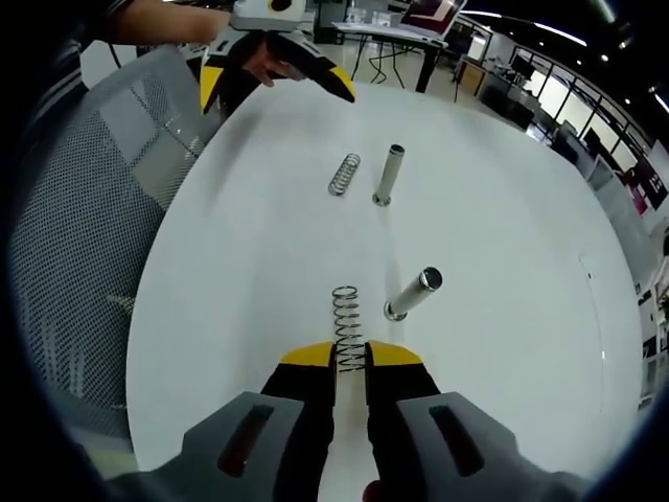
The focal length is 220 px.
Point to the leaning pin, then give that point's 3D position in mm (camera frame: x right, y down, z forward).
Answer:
(412, 294), at (35, 23, 108)

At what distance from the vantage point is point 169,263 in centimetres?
14.2

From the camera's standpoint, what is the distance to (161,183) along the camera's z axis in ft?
0.612

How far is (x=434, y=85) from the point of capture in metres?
2.826

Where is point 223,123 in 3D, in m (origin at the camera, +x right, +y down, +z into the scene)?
(-0.185, -0.192, 0.266)

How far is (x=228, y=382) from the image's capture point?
4.19 inches

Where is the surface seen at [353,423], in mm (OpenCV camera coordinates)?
(6, 104, 102)

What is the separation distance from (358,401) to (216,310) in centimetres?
10.9

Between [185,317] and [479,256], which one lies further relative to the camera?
[479,256]

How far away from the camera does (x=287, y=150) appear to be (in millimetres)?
228

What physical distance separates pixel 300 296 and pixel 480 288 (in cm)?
14.5

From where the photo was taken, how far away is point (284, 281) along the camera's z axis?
147 mm

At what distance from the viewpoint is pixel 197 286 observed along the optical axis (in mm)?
137

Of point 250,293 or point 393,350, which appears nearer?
point 393,350

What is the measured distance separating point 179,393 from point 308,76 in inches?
12.45

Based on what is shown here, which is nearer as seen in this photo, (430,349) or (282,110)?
(430,349)

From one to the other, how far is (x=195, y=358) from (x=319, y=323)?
0.294 ft

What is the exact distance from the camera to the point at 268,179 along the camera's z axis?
200 mm
